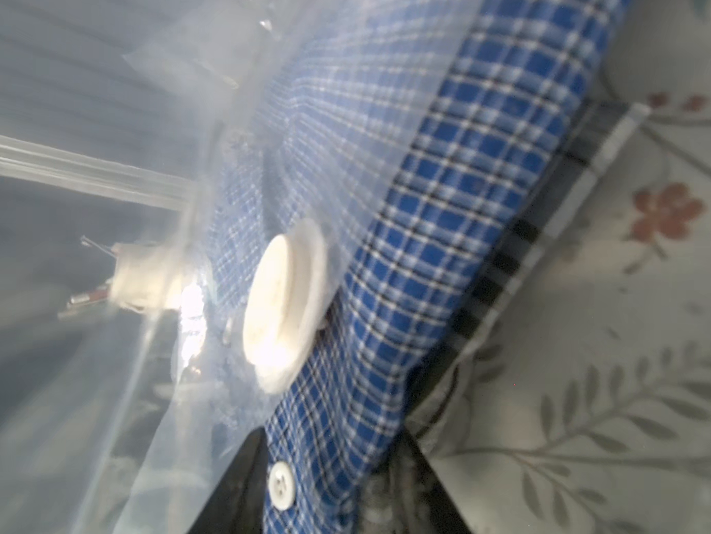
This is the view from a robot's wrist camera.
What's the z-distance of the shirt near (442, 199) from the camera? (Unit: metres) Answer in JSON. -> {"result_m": 0.074}
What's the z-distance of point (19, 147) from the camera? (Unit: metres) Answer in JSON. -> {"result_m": 0.502}
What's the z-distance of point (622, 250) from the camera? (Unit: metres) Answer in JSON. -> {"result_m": 0.086}
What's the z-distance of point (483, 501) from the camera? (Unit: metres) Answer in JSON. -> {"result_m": 0.107}
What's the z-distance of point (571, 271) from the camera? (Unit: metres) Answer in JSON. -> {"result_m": 0.094}
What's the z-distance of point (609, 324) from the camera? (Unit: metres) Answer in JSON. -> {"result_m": 0.086}
